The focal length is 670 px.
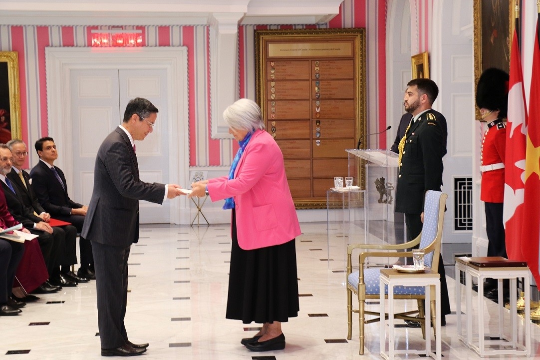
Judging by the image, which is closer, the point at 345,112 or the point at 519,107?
the point at 519,107

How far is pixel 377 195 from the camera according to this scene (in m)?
6.43

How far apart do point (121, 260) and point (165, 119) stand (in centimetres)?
709

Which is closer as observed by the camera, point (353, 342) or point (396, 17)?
point (353, 342)

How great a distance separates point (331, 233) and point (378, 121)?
256 centimetres

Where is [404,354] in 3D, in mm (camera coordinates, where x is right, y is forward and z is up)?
(823, 4141, -1069)

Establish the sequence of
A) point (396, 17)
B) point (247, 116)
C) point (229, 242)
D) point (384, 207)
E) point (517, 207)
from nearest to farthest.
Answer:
point (247, 116) < point (517, 207) < point (384, 207) < point (229, 242) < point (396, 17)

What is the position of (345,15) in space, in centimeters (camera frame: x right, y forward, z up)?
(123, 1093, 267)

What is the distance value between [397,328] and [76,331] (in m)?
2.28

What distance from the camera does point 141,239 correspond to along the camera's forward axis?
943 cm

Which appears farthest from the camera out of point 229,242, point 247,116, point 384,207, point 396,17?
point 396,17

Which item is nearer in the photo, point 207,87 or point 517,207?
point 517,207

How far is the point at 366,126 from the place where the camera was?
435 inches

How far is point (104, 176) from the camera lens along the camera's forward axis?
399 cm

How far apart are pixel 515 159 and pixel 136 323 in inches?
123

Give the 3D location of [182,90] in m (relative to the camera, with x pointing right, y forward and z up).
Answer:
(-1.40, 10.75, 1.43)

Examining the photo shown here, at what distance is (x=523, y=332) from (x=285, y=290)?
1.74 metres

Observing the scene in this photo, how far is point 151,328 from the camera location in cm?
488

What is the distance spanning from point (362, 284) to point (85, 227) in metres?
1.68

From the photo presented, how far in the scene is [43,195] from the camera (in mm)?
6578

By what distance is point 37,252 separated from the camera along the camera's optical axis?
5.72m

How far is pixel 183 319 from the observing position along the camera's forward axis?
5.15 m

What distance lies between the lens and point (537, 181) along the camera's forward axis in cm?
498
